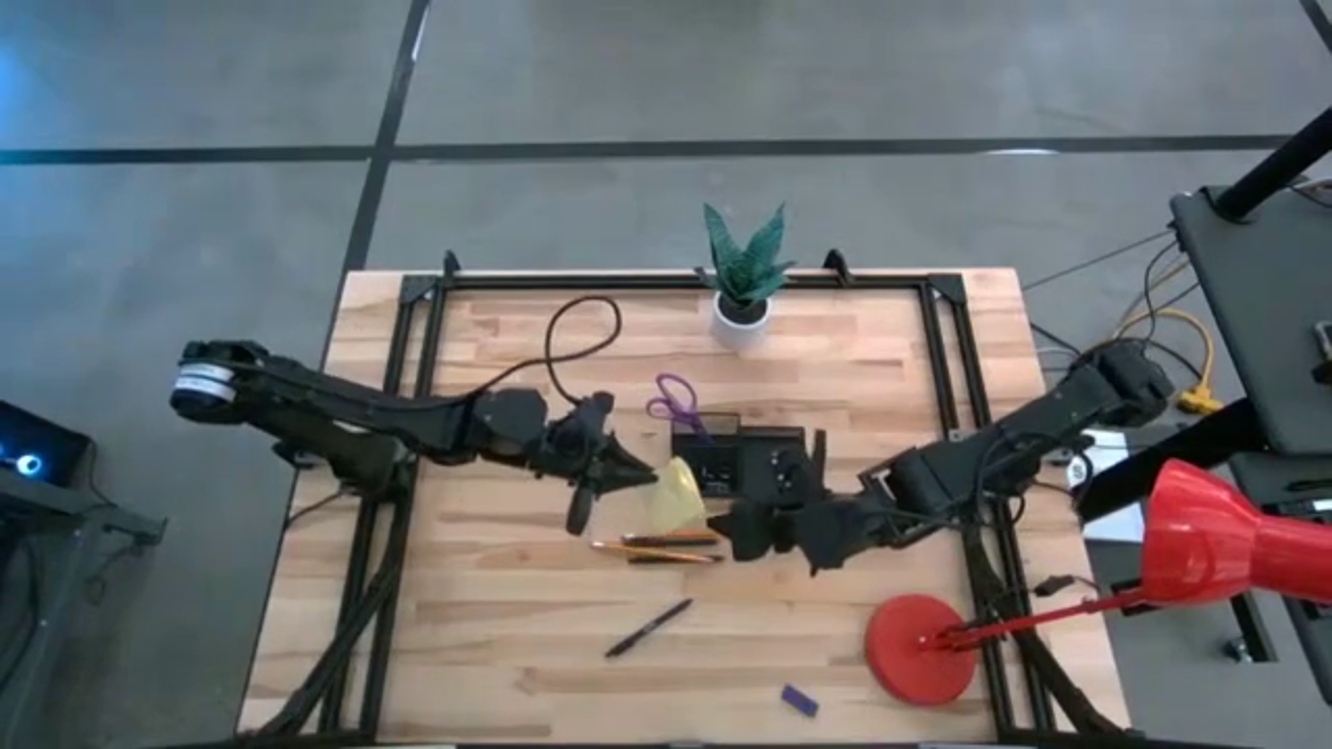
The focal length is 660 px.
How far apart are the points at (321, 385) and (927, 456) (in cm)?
62.5
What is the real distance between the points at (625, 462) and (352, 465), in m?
0.372
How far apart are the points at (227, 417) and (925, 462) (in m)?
0.707
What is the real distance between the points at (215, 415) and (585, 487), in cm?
38.6
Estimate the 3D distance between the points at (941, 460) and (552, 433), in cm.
42.6
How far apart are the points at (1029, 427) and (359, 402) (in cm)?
68.6
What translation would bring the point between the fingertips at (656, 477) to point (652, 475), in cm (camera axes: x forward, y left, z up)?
-0.8, 0.5, 0.4
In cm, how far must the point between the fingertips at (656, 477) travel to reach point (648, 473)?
1.5
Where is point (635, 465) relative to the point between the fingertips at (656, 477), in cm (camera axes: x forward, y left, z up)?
-1.0, 2.5, 1.7
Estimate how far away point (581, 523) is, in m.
0.736
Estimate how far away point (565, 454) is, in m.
0.764
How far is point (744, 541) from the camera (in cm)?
66.9
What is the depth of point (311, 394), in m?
0.692
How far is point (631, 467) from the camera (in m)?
0.816
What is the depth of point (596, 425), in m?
0.747
